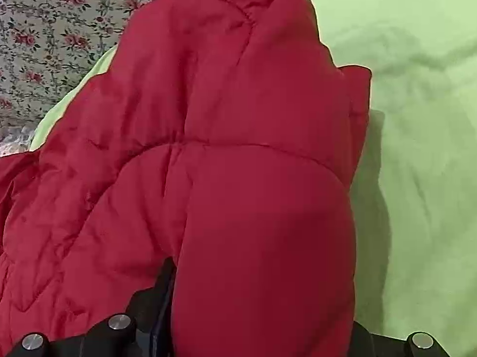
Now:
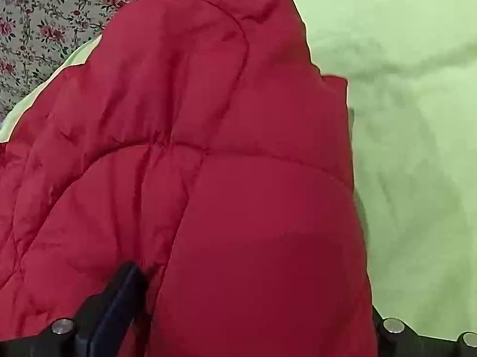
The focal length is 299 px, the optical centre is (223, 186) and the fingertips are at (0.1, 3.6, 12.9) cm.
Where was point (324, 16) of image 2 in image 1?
[347, 8]
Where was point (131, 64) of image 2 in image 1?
[144, 66]
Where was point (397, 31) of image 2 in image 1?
[421, 20]
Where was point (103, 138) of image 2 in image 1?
[127, 142]
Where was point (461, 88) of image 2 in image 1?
out of view
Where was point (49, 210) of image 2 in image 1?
[87, 215]
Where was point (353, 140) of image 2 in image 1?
[383, 136]
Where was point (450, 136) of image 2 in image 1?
out of view
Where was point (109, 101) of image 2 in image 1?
[128, 105]
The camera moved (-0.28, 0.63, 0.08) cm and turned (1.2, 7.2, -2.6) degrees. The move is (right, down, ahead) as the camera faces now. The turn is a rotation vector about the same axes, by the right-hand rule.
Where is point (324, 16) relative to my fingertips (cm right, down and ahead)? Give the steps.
Match in image 1: (347, 8)
Lens distortion: too large to triangulate
Estimated depth ≈ 23.7 cm
Right of the camera ≈ 9.5 cm
Down from the camera ≈ -16.1 cm
Offset = (right, down, depth) - fingertips = (9.5, -16.1, 23.7) - (0.1, 3.6, 12.9) = (9.4, -19.7, 10.8) cm
Between the fingers? no
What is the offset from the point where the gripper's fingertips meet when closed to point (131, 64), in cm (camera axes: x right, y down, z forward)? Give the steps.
Match in image 1: (144, 66)
Lens distortion: too large to triangulate
Estimated depth ≈ 13.9 cm
Right of the camera ≈ -4.7 cm
Down from the camera ≈ -6.3 cm
Offset = (right, down, depth) - fingertips = (-4.7, -6.3, 13.9) - (0.1, 3.6, 12.9) = (-4.8, -9.9, 1.0) cm
Between the fingers? no
